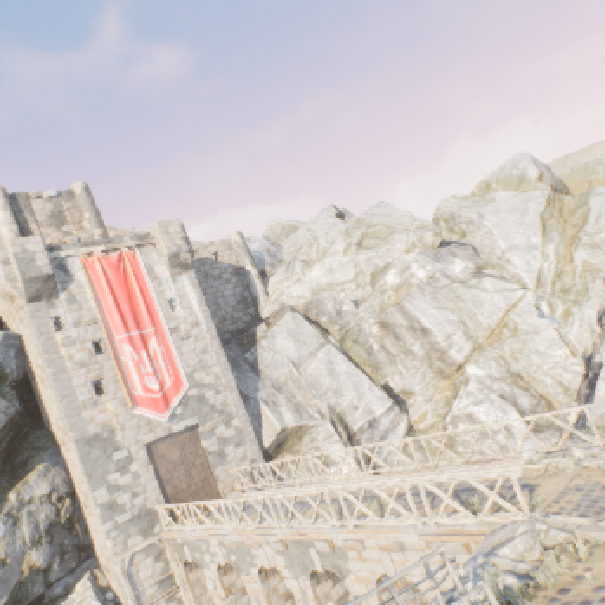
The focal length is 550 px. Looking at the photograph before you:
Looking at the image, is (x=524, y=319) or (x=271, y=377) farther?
(x=271, y=377)

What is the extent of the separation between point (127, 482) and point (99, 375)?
5.07 metres

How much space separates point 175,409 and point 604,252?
24720 millimetres

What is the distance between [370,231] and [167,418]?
2055 centimetres

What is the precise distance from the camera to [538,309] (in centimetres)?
3045

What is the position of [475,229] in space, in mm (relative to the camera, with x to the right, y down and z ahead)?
(10689, -4428, 34934)

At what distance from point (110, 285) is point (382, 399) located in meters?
16.3

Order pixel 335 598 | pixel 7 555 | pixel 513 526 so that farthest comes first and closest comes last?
pixel 7 555
pixel 335 598
pixel 513 526

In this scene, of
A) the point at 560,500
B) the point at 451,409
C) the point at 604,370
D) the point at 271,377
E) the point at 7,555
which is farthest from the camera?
the point at 271,377

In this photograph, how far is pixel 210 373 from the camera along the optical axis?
29212 millimetres

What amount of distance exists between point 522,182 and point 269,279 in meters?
17.3

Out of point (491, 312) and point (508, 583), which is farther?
point (491, 312)

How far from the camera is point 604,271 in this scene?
101 ft

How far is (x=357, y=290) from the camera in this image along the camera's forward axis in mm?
36615

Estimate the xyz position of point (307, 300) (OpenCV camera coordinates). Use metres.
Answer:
(0.28, -0.03, 36.49)

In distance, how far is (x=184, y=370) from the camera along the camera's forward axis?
28.3m

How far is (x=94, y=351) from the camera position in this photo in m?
25.7

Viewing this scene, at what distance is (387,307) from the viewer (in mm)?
34939

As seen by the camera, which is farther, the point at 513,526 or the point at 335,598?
the point at 335,598

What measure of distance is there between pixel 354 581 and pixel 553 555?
25.5 ft

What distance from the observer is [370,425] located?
31484 mm

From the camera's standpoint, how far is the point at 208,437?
27.9 metres

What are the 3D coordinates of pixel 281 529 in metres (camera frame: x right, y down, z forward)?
(-0.71, 7.52, 18.02)
